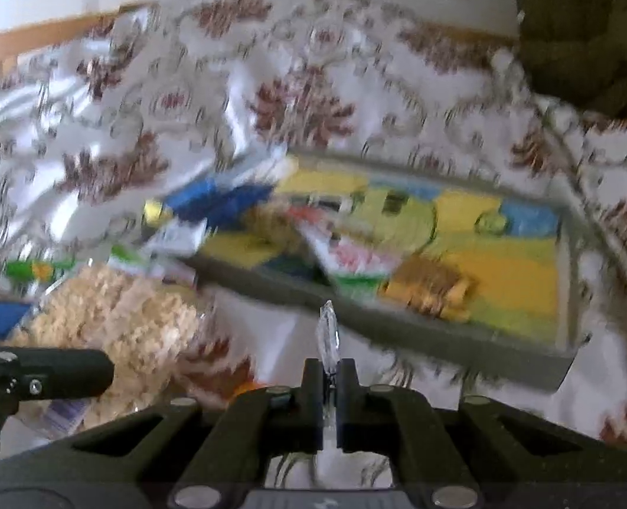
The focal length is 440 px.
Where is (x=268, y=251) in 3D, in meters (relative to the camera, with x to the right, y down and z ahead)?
(-0.040, -0.003, 0.390)

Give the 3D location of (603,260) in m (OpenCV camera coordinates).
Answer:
(0.278, 0.004, 0.356)

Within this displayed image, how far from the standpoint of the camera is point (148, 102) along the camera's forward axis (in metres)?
0.59

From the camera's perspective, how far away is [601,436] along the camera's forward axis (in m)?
0.22

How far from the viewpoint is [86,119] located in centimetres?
56.6

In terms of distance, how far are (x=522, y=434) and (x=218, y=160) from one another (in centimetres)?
52.0

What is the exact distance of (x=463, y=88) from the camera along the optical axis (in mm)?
635

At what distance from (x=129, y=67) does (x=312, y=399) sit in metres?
0.72

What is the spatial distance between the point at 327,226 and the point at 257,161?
18.3 cm

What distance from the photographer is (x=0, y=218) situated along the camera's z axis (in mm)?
345

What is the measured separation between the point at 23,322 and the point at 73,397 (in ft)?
0.23

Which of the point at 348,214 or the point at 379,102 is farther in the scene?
the point at 379,102

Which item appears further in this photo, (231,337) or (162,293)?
(231,337)

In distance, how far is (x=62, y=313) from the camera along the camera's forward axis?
0.18 metres

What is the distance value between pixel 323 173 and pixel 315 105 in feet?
0.48

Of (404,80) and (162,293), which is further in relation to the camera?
(404,80)

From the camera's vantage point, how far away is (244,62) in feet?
2.13

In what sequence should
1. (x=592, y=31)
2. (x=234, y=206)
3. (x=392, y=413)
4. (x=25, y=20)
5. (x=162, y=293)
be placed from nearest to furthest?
(x=392, y=413)
(x=162, y=293)
(x=234, y=206)
(x=592, y=31)
(x=25, y=20)

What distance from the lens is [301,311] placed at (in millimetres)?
298

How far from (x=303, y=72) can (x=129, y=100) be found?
0.891 feet

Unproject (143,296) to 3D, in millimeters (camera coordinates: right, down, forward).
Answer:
(-81, 20, 197)

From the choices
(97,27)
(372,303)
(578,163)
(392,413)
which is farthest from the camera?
(97,27)

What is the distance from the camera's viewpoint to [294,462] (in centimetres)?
22.1
